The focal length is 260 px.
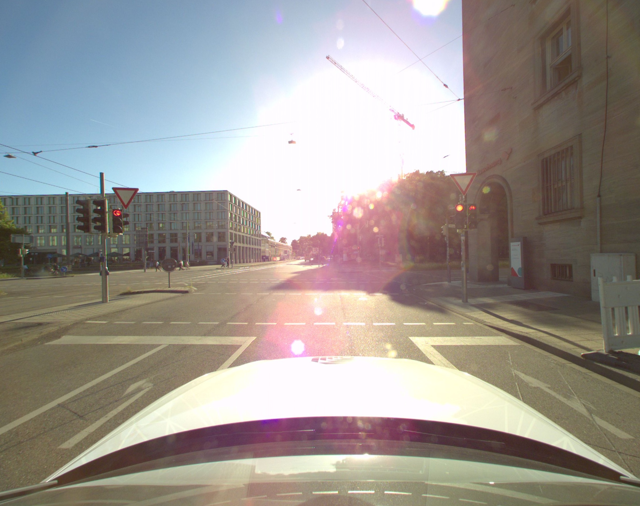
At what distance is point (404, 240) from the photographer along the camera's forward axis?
42865 millimetres

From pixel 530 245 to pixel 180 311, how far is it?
12263 millimetres

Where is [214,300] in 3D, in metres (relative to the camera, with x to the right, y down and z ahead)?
(-3.78, 1.71, 9.65)

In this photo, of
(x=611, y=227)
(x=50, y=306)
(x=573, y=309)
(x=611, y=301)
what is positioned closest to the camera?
(x=611, y=301)

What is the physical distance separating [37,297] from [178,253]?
7158cm

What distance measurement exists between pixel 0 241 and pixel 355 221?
51555 mm

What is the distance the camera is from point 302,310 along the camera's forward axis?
25.6 ft

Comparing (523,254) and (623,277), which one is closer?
(623,277)

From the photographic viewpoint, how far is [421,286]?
13283mm

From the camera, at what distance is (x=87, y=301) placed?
404 inches

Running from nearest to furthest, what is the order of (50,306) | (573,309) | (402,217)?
1. (573,309)
2. (50,306)
3. (402,217)

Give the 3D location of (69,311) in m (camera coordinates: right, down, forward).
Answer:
(-7.20, 1.66, 7.86)

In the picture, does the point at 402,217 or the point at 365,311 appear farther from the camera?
the point at 402,217

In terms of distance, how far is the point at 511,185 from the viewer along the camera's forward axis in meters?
10.7

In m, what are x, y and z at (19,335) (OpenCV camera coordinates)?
(-5.91, 1.60, 5.42)

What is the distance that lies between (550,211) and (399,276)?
35.5 feet

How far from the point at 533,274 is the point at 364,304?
259 inches

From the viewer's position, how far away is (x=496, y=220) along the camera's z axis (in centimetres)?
1338

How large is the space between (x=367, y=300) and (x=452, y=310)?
291 centimetres

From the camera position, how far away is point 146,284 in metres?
17.0

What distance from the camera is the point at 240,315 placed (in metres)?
7.16

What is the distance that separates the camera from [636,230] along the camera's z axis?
6168 mm

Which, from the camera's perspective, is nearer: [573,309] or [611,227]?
[573,309]
